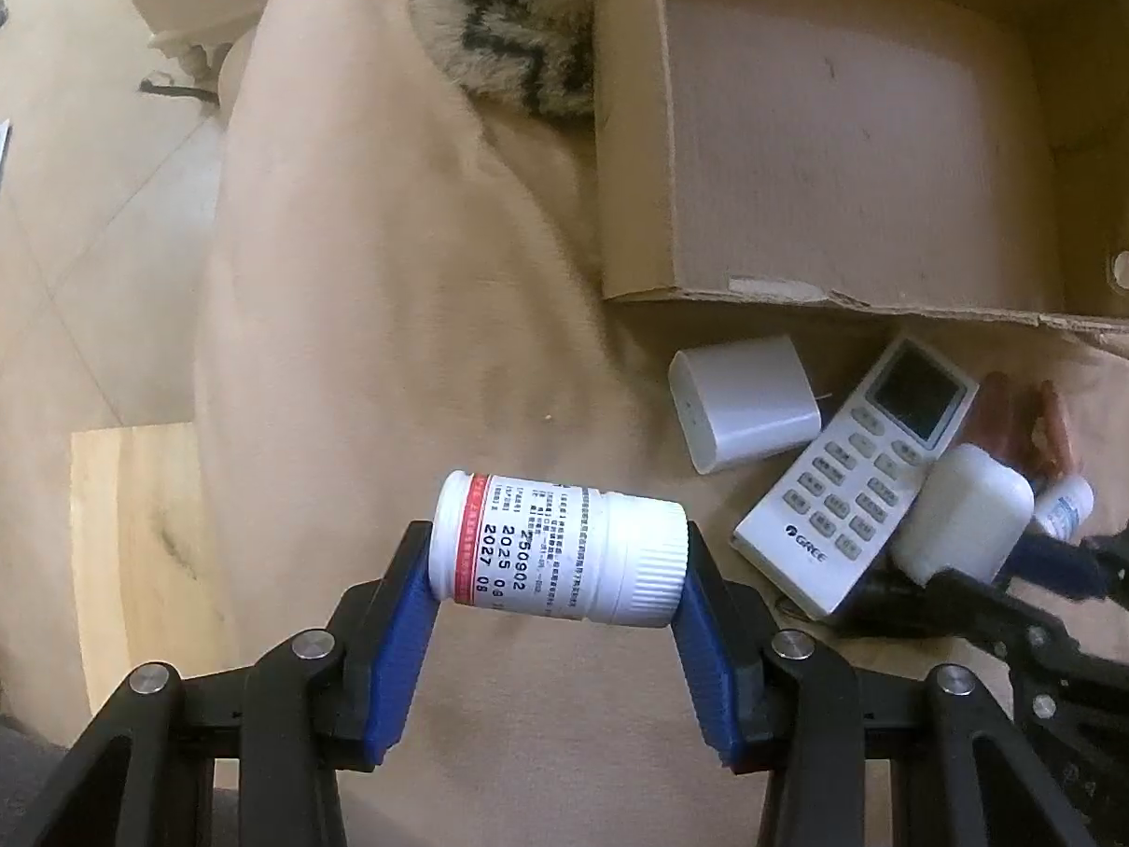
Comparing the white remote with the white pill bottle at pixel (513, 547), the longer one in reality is the white remote.
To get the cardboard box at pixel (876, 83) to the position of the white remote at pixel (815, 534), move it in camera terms 7 centimetres left, 19 centimetres down and 4 centimetres back.
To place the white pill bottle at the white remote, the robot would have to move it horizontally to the right in the image.
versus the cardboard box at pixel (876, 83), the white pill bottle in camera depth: closer
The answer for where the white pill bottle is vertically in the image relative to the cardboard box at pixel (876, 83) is down.
